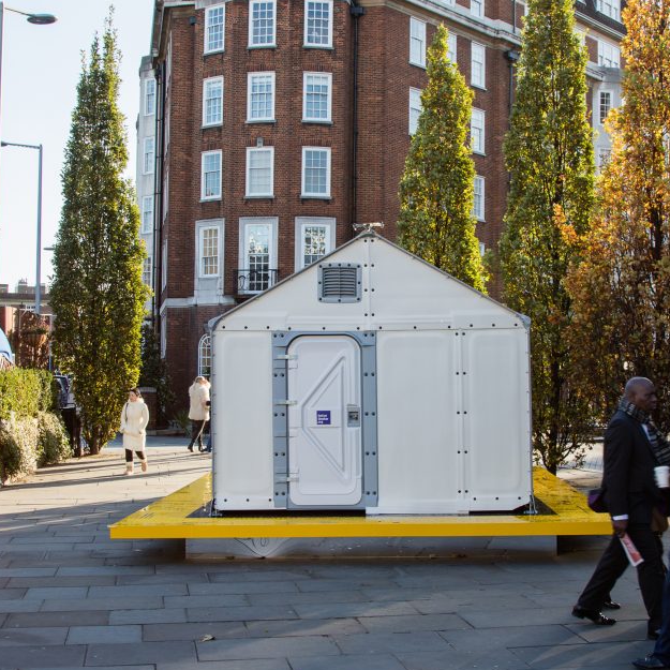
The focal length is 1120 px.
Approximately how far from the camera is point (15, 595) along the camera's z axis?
935 cm

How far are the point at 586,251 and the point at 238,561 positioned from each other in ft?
20.3

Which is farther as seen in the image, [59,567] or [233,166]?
[233,166]

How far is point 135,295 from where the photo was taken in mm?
25613

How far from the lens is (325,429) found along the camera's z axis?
1110 centimetres

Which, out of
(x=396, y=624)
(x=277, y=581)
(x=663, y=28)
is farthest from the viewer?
(x=663, y=28)

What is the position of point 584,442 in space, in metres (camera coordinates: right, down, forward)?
(3.64, 1.56, 16.29)

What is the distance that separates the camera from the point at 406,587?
381 inches

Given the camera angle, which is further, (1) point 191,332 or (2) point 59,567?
(1) point 191,332

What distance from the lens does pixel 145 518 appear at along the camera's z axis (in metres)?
11.3

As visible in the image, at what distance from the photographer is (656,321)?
44.1 ft

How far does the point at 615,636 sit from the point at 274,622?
2.45 m

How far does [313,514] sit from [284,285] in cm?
230

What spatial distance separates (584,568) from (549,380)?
5.87m

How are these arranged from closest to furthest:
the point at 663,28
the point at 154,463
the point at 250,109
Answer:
the point at 663,28, the point at 154,463, the point at 250,109

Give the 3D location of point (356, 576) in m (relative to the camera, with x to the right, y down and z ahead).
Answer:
(0.20, 2.19, 10.25)

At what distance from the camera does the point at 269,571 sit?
10497mm

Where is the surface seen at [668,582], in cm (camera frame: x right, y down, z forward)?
(202, 150, 679)

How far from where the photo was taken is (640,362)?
13.6m

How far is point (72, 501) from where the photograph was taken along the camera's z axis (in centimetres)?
1639

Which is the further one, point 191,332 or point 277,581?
point 191,332

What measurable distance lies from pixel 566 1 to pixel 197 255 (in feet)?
84.8

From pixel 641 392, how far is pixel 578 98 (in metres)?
10.1
